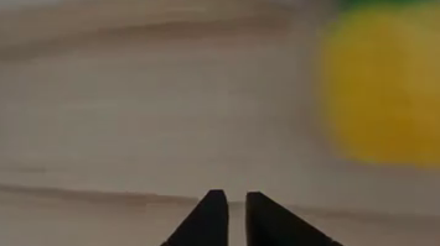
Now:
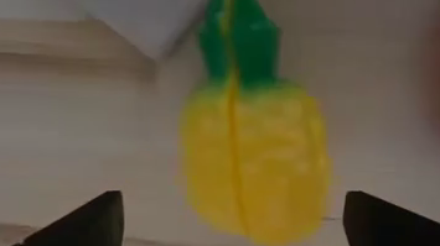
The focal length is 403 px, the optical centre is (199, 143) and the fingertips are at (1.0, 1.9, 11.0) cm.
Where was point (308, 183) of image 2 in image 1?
out of view
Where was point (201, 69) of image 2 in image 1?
[337, 2]
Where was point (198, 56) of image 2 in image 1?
out of view
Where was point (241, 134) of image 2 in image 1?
[400, 50]
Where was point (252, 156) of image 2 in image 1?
[417, 74]
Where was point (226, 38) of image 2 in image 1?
out of view
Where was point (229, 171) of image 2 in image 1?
[392, 93]
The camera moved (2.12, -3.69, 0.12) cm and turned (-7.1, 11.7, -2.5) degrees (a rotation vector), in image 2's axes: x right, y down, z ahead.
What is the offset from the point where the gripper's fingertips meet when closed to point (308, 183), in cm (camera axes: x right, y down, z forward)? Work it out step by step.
Same point in image 1: out of view, so can't triangulate
Depth ≈ 11.4 cm
Right of the camera = (x − centre x) × depth / focal length = (308 − 199) × 11.4 / 403 = 3.1 cm
Down from the camera = (y − centre y) × depth / focal length = (183 − 143) × 11.4 / 403 = 1.1 cm
Offset = (right, down, depth) − fingertips = (3.1, 1.1, 11.4) − (1.0, 1.9, 11.0) = (2.1, -0.8, 0.4) cm
Between the fingers? maybe
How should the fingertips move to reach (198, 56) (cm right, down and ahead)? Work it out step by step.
Same point in image 1: out of view, so can't triangulate
Depth ≈ 14.3 cm
Right of the camera = (x − centre x) × depth / focal length = (198 − 199) × 14.3 / 403 = 0.0 cm
Down from the camera = (y − centre y) × depth / focal length = (56 − 143) × 14.3 / 403 = -3.1 cm
Offset = (right, down, depth) − fingertips = (0.0, -3.1, 14.3) − (1.0, 1.9, 11.0) = (-1.0, -5.0, 3.3) cm
Between the fingers? no
